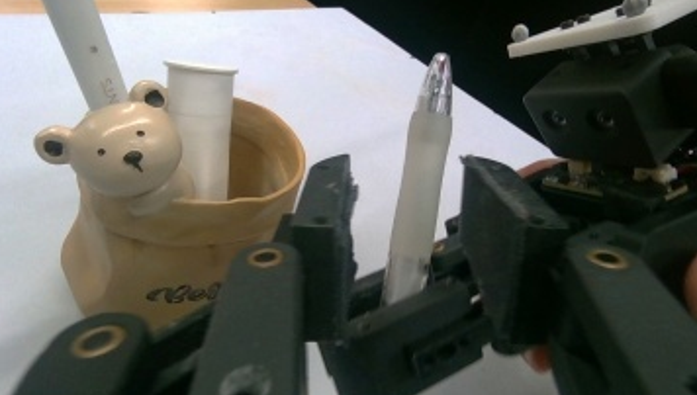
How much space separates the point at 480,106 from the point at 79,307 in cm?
41.1

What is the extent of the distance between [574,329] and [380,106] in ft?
1.11

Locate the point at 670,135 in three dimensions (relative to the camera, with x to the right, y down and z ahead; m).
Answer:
(0.099, -0.019, 0.125)

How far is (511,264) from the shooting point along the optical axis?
0.248 feet

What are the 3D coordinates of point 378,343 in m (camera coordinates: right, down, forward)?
(0.008, 0.036, 0.105)

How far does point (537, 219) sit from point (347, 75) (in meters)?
0.36

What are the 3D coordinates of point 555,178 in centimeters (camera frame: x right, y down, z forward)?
(8.0, -0.7, 16.1)

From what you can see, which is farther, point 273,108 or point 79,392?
point 273,108

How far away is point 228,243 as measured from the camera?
0.15 metres

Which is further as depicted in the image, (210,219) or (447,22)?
(447,22)

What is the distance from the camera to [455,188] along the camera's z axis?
33.0 cm

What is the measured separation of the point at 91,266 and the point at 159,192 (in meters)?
0.05

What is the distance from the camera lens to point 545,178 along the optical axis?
16.5 centimetres

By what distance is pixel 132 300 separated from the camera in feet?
0.51

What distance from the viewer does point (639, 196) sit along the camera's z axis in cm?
12.5

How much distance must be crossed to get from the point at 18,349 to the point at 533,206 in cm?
18.4

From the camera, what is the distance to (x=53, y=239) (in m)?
0.20

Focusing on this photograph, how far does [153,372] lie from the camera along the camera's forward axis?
0.07 metres

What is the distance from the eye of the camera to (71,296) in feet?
0.59

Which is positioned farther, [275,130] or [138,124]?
[275,130]

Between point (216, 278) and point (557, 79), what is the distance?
14.5 cm

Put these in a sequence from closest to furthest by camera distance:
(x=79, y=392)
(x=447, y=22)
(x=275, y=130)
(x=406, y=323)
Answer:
(x=79, y=392) < (x=406, y=323) < (x=275, y=130) < (x=447, y=22)

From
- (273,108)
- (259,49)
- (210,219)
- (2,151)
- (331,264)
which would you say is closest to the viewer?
(331,264)
